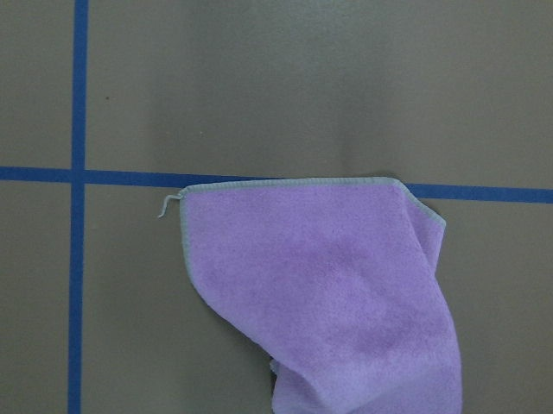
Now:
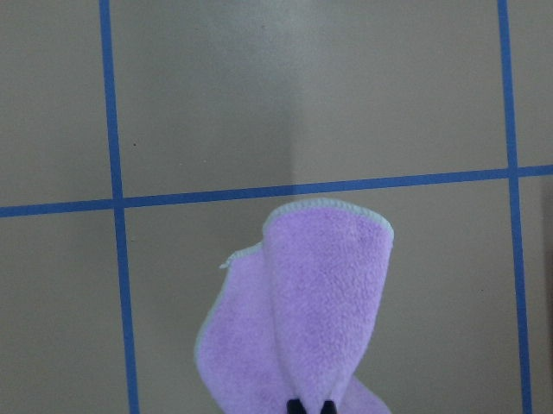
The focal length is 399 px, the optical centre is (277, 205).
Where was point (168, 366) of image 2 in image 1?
[124, 401]
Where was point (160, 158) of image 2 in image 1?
[140, 120]
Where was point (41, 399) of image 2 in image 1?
out of view
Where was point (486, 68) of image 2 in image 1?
out of view
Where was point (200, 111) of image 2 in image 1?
[201, 61]
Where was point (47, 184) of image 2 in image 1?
out of view
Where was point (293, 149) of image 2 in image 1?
[325, 129]
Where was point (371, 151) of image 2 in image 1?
[436, 144]
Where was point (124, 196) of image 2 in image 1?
[87, 167]
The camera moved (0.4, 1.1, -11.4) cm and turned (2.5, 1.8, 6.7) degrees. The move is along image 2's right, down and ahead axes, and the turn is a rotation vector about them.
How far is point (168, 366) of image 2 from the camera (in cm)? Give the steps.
Same point in image 1: (124, 401)
Lens distortion: small
Corrected for the turn = (124, 401) rotated by (-2.5, -1.8, -6.7) degrees = (132, 444)
Disparity in y = 444 − 366 = 78 px
Pixels from centre = 444 − 205 = 239 px
Depth = (focal length × move down − pixels from centre × move ahead) ÷ disparity = (399 × 1.1 − 239 × (-11.4)) ÷ 78 = (438.9 − (-2724.6)) ÷ 78 = 3163.5 ÷ 78 = 40.6 cm
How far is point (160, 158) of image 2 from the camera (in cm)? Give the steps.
Same point in image 1: (140, 120)
Lens distortion: small
Corrected for the turn = (140, 120) rotated by (-2.5, -1.8, -6.7) degrees = (119, 154)
Disparity in x = 119 − 160 = -41 px
Pixels from centre = 119 − 277 = -158 px
Depth = (focal length × move right − pixels from centre × move ahead) ÷ disparity = (399 × 0.4 − (-158) × (-11.4)) ÷ (-41) = (159.6 − 1801.2) ÷ (-41) = -1641.6 ÷ (-41) = 40.0 cm
